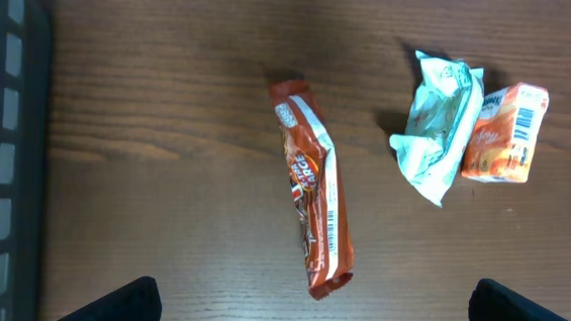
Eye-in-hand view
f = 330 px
Question: If the robot clears objects from right to left in the image, which does it pick first, the teal packet at 448,99 or the brown snack bar?
Answer: the teal packet

Question: If a cover slid in from the right edge of the image, would the brown snack bar be hidden before or after the small orange packet at 497,161?
Answer: after

Question: If you cut the photo in half but wanted to keep the small orange packet at 497,161, which half would you keep, right or left?
Answer: right

